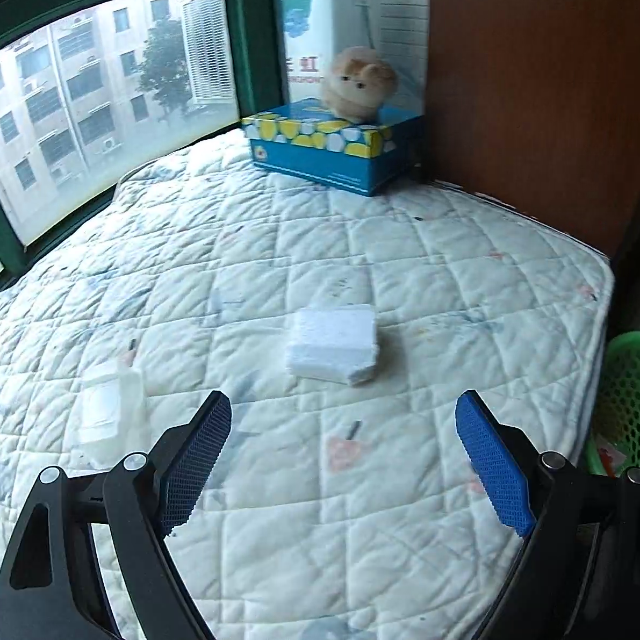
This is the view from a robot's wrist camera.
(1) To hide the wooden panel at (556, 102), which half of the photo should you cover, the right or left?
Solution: right
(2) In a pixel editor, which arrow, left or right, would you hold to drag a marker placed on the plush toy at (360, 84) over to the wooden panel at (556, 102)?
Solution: right
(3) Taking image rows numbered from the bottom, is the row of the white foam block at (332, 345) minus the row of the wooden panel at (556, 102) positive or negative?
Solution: negative
